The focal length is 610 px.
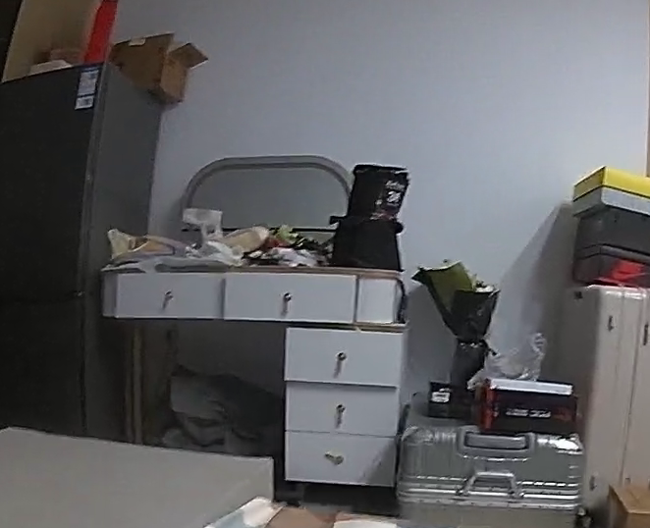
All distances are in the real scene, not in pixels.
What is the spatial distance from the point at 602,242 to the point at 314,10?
1.433 meters

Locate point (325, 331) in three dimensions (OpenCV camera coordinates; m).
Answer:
(0.002, 0.191, 1.729)

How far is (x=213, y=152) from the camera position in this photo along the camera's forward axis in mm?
2318

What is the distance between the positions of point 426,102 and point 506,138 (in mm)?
320

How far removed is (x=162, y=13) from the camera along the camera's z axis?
241.6 centimetres

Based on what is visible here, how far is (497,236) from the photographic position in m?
2.118

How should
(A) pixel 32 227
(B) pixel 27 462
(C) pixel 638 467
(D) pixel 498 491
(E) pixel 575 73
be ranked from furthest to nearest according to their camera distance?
(E) pixel 575 73 > (A) pixel 32 227 > (C) pixel 638 467 > (D) pixel 498 491 > (B) pixel 27 462

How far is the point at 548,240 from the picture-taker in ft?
6.847

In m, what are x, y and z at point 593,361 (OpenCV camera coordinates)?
(0.747, 0.255, 1.559)

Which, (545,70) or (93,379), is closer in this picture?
(93,379)

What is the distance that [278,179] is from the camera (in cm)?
221.8

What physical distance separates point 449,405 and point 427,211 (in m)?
0.832

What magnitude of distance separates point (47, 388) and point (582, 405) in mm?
1707

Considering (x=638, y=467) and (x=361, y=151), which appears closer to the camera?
(x=638, y=467)

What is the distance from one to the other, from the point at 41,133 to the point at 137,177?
43.8 cm

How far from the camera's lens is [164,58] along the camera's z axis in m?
2.206

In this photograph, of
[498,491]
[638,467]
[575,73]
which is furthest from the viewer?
[575,73]

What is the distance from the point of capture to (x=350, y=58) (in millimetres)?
2252

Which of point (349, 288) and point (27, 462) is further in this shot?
point (349, 288)

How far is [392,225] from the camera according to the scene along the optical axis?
1.802 metres

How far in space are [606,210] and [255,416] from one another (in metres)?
1.292

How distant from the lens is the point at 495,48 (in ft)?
7.096

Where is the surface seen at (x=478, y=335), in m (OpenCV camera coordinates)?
(0.503, 0.230, 1.937)
